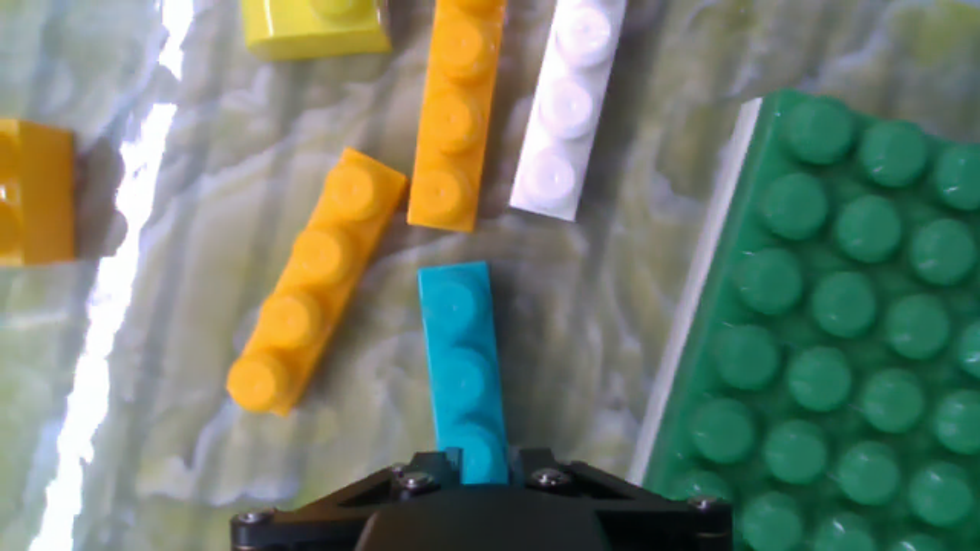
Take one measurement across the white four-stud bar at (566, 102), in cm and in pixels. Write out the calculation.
Real size ≈ 3.0 cm
Edge pixels: (534, 95), (600, 111)
Apparent size = √((600 - 534)² + (111 - 95)²) = 68 px
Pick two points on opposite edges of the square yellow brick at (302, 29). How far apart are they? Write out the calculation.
Real size ≈ 6.2 cm
Edge pixels: (245, 29), (386, 29)
Apparent size = 386 - 245 = 141 px
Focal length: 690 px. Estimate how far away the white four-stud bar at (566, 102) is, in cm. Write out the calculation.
Distance = focal length · real size / apparent size = 690 · 3.0 / 68 = 30.4 cm
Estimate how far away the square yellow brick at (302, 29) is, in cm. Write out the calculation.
Distance = focal length · real size / apparent size = 690 · 6.2 / 141 = 30.3 cm
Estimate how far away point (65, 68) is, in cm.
33.6
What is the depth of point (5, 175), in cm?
29.5
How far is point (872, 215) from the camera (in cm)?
27.7
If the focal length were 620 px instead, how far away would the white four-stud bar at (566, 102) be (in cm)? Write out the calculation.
Distance = focal length · real size / apparent size = 620 · 3.0 / 68 = 27.4 cm
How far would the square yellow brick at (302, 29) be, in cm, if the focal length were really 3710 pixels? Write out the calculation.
Distance = focal length · real size / apparent size = 3710 · 6.2 / 141 = 163.1 cm
